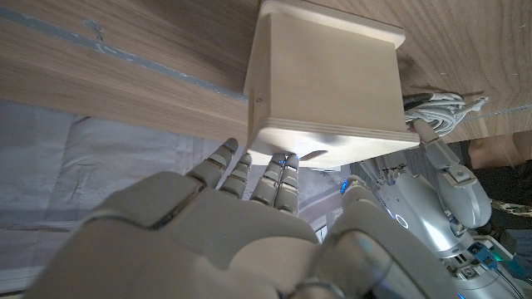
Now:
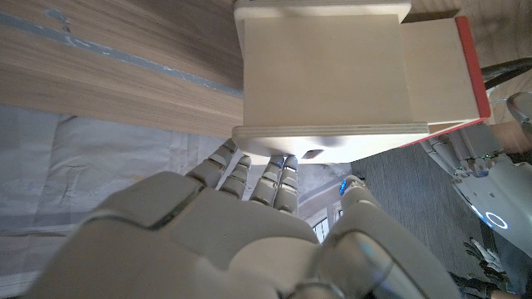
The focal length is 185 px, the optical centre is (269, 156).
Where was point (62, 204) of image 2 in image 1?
[72, 201]
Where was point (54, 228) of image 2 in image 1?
[63, 224]
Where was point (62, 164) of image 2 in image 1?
[74, 162]
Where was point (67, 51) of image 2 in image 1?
[95, 57]
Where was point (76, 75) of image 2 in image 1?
[98, 79]
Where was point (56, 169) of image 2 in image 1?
[67, 167]
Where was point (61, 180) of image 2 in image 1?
[72, 178]
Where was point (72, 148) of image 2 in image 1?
[84, 147]
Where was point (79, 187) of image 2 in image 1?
[88, 185]
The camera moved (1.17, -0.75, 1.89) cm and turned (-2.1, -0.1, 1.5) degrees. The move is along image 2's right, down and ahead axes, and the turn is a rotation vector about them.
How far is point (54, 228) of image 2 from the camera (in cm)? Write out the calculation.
In image 1: (63, 224)
Lens distortion: small
Without the rotation = (63, 224) rotated by (2.1, 0.1, -1.5) degrees = (68, 222)
Parallax in x = 68 - 54 = 14 px
Pixels from centre = 68 - 269 = -201 px
Depth = (focal length * move right - pixels from centre * move ahead) / parallax = (185 * 1.17 - (-201) * 1.89) / 14 = (216.45 - (-379.89)) / 14 = 596.34 / 14 = 42.6 cm
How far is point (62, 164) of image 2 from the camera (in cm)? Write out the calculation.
In image 1: (74, 162)
Lens distortion: small
Without the rotation = (74, 162) rotated by (2.1, 0.1, -1.5) degrees = (75, 160)
Parallax in x = 75 - 62 = 13 px
Pixels from centre = 75 - 269 = -194 px
Depth = (focal length * move right - pixels from centre * move ahead) / parallax = (185 * 1.17 - (-194) * 1.89) / 13 = (216.45 - (-366.66)) / 13 = 583.11 / 13 = 44.9 cm
